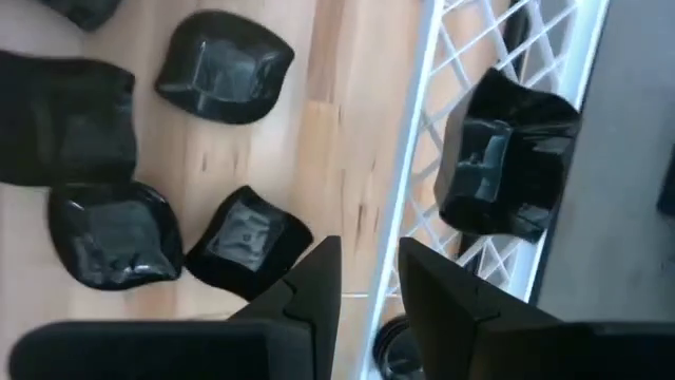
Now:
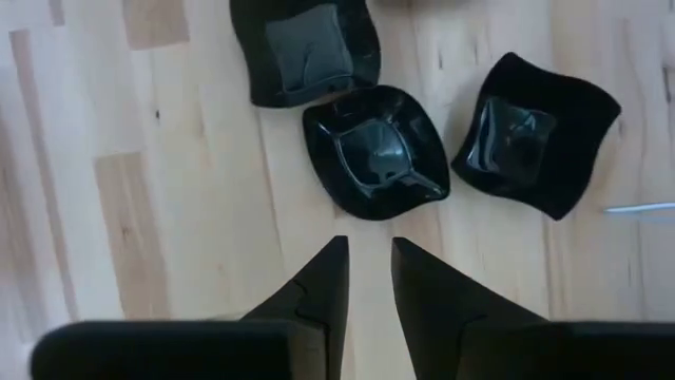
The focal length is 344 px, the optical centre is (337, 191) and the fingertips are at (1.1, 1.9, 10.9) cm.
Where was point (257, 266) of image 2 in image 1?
out of view
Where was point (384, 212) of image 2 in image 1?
[118, 284]
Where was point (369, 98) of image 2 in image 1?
[126, 188]
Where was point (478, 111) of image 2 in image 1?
[218, 219]
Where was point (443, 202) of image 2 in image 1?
[177, 281]
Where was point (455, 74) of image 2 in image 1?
[214, 178]
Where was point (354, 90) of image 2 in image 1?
[113, 180]
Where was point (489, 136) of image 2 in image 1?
[220, 242]
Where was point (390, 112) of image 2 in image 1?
[145, 202]
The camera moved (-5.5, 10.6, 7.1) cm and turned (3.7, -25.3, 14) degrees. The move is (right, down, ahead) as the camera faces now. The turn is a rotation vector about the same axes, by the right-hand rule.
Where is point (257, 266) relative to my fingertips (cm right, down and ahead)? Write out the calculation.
Match in image 1: out of view, so can't triangulate
Depth ≈ 26.7 cm
Right of the camera = (x - centre x) · depth / focal length = (257 - 337) · 26.7 / 344 = -6.2 cm
Down from the camera = (y - centre y) · depth / focal length = (266 - 191) · 26.7 / 344 = 5.8 cm
From the fingertips = (right, down, depth) - fingertips = (-6.2, 5.8, 26.7) - (1.1, 1.9, 10.9) = (-7.3, 3.9, 15.8) cm
Would the fingertips close on that exact spot? no
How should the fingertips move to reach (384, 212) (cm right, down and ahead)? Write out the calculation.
Match in image 1: (118, 284)
Lens distortion: small
With the camera's turn undone = (118, 284) rotated by (-3.7, 25.3, -14) degrees = (317, 321)
Parallax in y = 321 - 212 = 109 px
Pixels from centre = 321 - 191 = 130 px
Depth = (focal length · move down - pixels from centre · move ahead) / parallax = (344 · 10.6 - 130 · 7.1) / 109 = (3646.4 - 923) / 109 = 2723.4 / 109 = 25.0 cm
Right of the camera = (x - centre x) · depth / focal length = (384 - 337) · 25.0 / 344 = 3.4 cm
Down from the camera = (y - centre y) · depth / focal length = (212 - 191) · 25.0 / 344 = 1.5 cm
From the fingertips = (right, down, depth) - fingertips = (3.4, 1.5, 25.0) - (1.1, 1.9, 10.9) = (2.3, -0.4, 14.1) cm
Would the fingertips close on that exact spot? no
